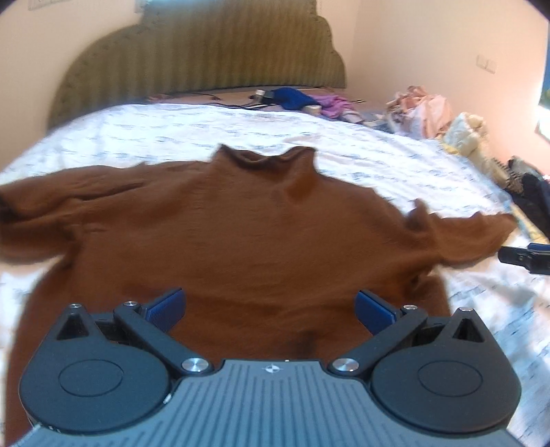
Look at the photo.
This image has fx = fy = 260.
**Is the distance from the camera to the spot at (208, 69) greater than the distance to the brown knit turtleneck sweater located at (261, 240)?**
yes

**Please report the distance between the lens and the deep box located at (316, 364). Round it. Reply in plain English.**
I can't spot any deep box.

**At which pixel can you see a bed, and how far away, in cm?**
(395, 161), 51 centimeters

